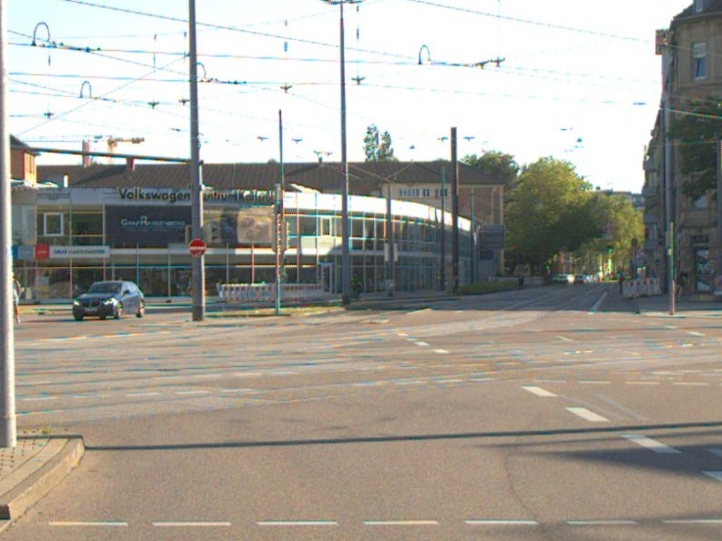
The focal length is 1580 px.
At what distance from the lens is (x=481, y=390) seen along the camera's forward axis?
21438mm

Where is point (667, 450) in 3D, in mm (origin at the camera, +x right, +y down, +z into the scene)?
(2929, 1648, 15277)

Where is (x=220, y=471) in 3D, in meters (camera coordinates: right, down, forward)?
(-1.17, 1.59, 13.11)

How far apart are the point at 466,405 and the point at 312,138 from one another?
31.4 metres

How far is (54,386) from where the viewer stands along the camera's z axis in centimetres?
2265

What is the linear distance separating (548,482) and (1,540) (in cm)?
511

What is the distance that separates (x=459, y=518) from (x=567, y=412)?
27.9 feet

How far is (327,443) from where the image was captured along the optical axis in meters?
15.5

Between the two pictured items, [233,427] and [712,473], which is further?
[233,427]

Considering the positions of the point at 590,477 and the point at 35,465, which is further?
the point at 590,477

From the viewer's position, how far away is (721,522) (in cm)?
1071

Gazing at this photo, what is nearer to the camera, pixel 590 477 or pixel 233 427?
pixel 590 477

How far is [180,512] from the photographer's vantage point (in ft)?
35.2

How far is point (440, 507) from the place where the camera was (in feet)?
37.0

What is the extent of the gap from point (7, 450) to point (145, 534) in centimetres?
393

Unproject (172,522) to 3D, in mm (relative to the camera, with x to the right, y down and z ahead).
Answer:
(-1224, 1570, 10235)

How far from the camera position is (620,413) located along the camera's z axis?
1890cm

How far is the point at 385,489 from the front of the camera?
40.1 ft

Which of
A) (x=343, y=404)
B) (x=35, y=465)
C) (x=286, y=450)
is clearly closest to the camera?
(x=35, y=465)

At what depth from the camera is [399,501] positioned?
11453 mm

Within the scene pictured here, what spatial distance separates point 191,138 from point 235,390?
33.8 m

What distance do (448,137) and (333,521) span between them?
129 feet

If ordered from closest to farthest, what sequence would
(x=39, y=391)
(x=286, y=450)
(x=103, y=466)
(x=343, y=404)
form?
(x=103, y=466) → (x=286, y=450) → (x=343, y=404) → (x=39, y=391)
